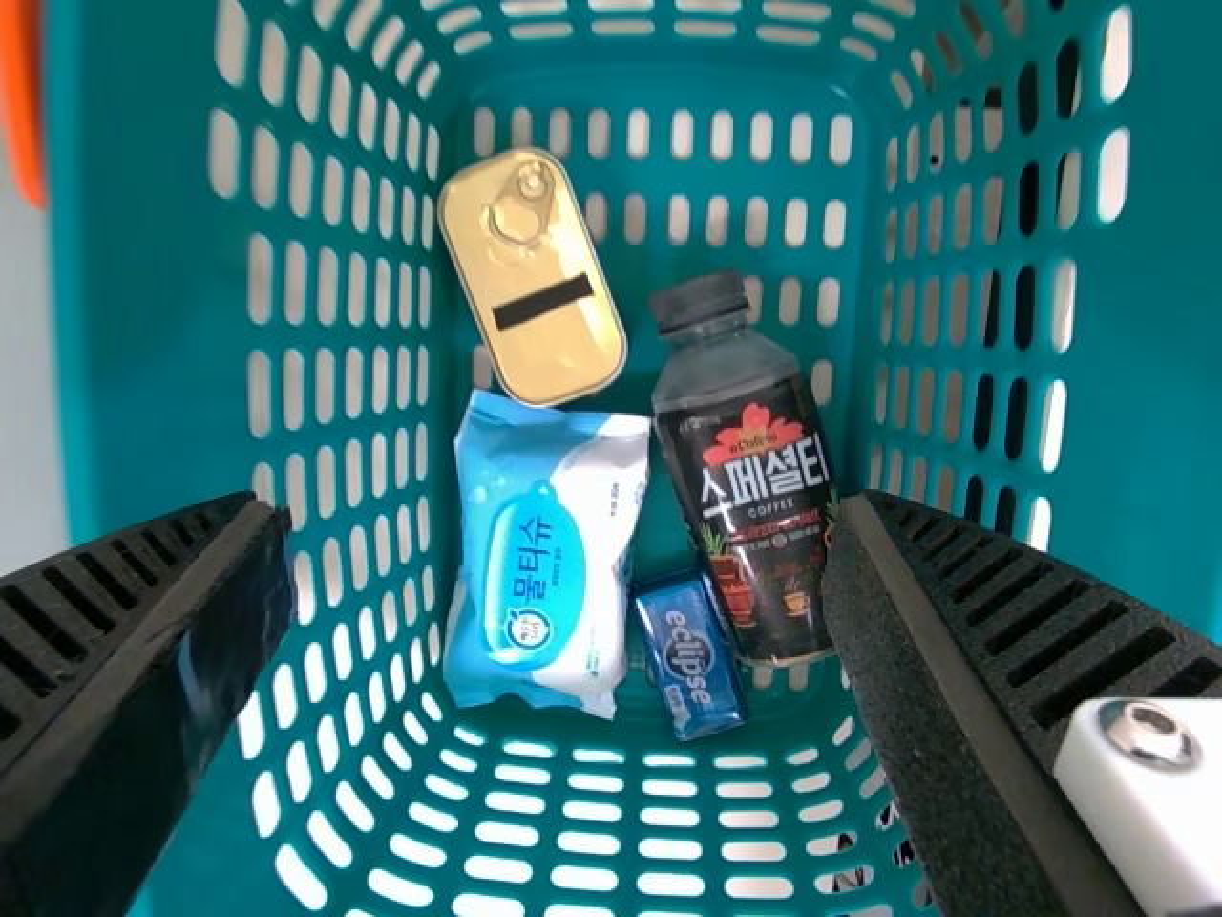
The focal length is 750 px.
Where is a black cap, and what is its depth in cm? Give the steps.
Position in the image: (701, 302)
Endpoints: (653, 315), (744, 287)
Size in the image = sqrt((744 - 653)^2 + (315 - 287)^2) = 95 px
Real size ≈ 3.9 cm
Distance from the camera = focal length * real size / size in the image = 750 * 3.9 / 95 = 30.8 cm
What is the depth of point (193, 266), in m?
0.190
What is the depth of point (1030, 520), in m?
0.220
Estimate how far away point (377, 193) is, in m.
0.280
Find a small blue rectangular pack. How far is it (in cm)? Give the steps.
Position in the image: (688, 660)
Endpoints: (664, 584), (714, 732)
Size in the image = sqrt((714 - 664)^2 + (732 - 584)^2) = 156 px
Real size ≈ 7.7 cm
Distance from the camera = focal length * real size / size in the image = 750 * 7.7 / 156 = 37.0 cm
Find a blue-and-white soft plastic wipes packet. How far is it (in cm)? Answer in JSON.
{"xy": [543, 554], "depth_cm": 31.9}
